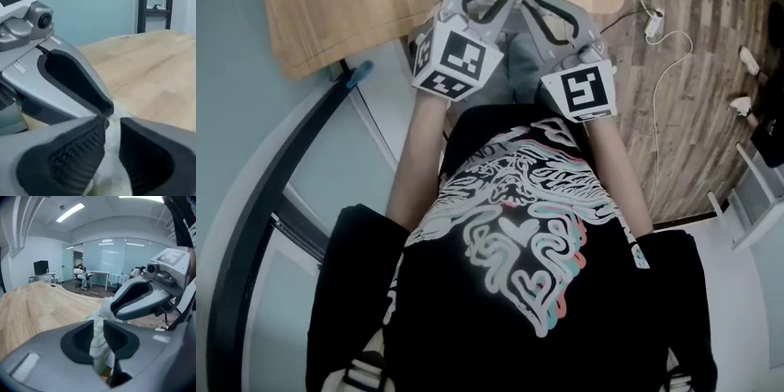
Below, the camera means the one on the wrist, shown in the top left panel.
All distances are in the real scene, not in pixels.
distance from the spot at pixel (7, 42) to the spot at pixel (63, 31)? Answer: about 40.0 in
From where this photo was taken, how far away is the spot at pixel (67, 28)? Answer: about 38.9 in
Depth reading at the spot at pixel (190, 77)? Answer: about 14.9 in
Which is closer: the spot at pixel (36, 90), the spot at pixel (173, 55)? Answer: the spot at pixel (36, 90)
